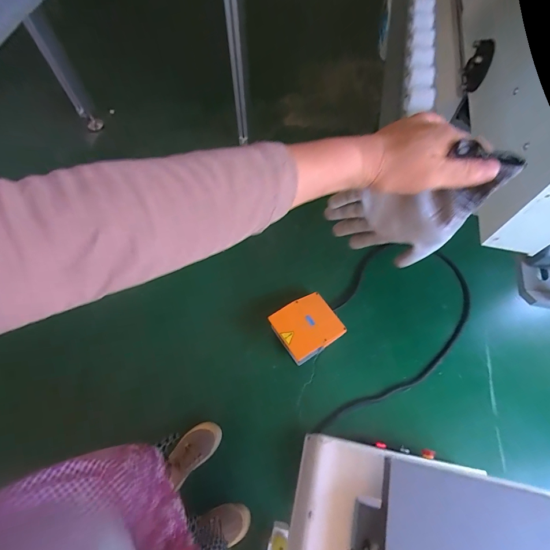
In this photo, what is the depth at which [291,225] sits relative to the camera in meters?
1.01

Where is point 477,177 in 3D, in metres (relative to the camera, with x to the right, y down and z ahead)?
(0.173, -0.083, 0.280)

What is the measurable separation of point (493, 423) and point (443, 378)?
7.55 inches

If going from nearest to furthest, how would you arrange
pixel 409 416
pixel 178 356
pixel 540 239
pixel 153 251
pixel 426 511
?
pixel 153 251 → pixel 426 511 → pixel 540 239 → pixel 409 416 → pixel 178 356

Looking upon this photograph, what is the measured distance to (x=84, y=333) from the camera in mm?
1111

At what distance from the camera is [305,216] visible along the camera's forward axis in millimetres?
1000

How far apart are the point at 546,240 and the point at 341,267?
660 millimetres

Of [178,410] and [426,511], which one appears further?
[178,410]

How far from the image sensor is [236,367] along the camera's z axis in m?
1.22

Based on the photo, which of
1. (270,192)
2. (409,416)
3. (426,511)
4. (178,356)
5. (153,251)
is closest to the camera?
(153,251)

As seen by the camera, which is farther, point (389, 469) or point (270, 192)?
point (389, 469)

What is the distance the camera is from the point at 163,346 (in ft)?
3.90

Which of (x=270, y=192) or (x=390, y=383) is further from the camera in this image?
(x=390, y=383)

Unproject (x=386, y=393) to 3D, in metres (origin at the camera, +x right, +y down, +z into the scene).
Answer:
(0.376, 0.399, 1.105)

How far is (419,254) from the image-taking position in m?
0.36

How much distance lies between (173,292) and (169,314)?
0.09m

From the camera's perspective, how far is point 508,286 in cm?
118.3

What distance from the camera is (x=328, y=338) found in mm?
1081

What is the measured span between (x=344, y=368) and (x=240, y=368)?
1.246ft

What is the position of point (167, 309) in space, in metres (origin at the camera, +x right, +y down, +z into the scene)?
(-0.377, 0.120, 1.143)

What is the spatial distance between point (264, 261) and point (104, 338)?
2.024 ft

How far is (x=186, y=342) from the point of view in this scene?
120.1 centimetres

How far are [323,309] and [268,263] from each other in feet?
0.83
